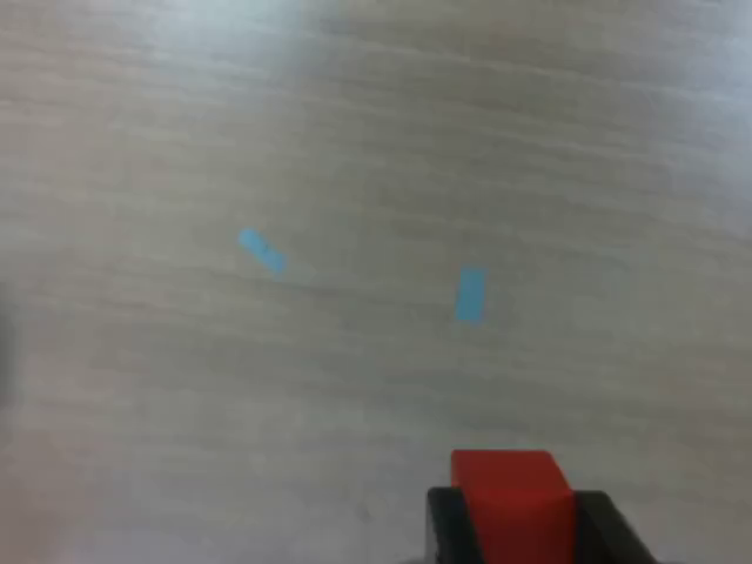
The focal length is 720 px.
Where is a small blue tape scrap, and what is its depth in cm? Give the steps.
Pixel: (252, 241)
Opposite edges: (241, 231), (283, 269)
Size in the image = √((283 - 241)² + (269 - 231)²) = 57 px
Actual size ≈ 2.5 cm
Depth = focal length · actual size / size in the image = 720 · 2.5 / 57 = 31.6 cm
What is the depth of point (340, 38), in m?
0.287
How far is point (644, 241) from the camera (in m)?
0.309
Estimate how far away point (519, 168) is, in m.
0.301
